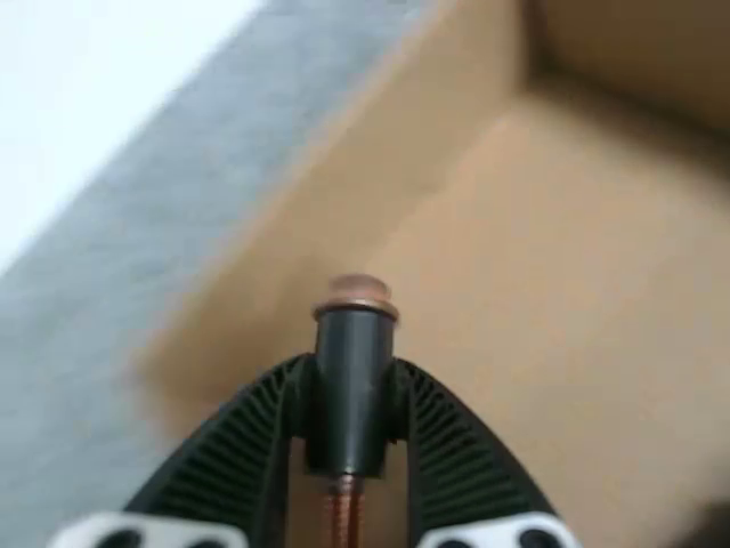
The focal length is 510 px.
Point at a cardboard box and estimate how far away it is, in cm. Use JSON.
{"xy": [526, 171], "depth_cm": 16.4}
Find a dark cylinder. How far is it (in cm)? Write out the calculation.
Location: (348, 428)
Endpoints: (345, 474), (356, 299)
Apparent size = √((356 − 345)² + (474 − 299)²) = 175 px
Actual size ≈ 3.8 cm
Distance from the camera = focal length × actual size / apparent size = 510 × 3.8 / 175 = 11.1 cm
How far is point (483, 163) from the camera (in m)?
0.173
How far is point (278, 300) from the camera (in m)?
0.161
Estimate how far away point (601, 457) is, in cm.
12.7
